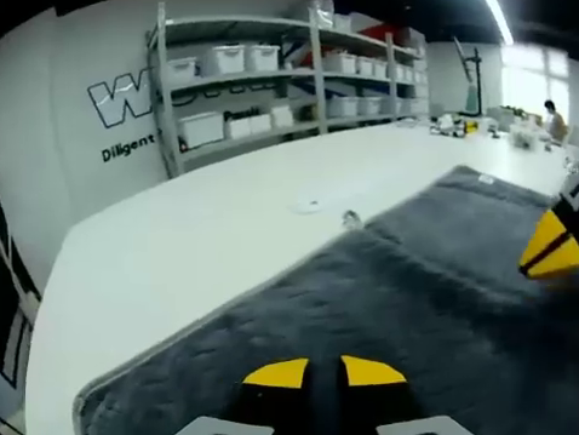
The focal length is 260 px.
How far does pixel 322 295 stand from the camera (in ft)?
0.68

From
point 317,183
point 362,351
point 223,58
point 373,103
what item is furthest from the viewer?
point 373,103

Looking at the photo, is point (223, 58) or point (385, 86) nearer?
point (223, 58)

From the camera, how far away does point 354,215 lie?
346mm

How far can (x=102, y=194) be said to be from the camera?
2.19 m

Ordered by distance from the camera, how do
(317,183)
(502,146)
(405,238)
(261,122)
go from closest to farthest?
(405,238), (317,183), (502,146), (261,122)

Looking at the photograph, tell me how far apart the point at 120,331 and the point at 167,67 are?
2.42 meters

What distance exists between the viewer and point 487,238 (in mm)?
238

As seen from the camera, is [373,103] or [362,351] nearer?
[362,351]

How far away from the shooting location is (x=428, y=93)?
4.34 metres

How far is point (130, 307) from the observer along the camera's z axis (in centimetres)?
23.3

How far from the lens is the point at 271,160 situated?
780mm

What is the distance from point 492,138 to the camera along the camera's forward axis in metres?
1.01

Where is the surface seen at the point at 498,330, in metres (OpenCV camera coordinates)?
(0.152, 0.079, 0.128)

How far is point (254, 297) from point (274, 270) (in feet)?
0.15

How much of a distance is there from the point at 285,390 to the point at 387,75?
433.0 cm

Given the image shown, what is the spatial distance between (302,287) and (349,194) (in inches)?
9.73

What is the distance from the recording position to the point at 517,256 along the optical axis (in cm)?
19.5

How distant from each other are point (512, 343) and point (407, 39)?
565.9 centimetres

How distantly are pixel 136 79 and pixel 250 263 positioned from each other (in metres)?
2.89

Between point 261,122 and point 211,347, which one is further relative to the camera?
point 261,122

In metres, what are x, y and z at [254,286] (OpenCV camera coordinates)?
(-0.034, 0.064, 0.236)

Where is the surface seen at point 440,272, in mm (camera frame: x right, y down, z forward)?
(138, 48, 203)
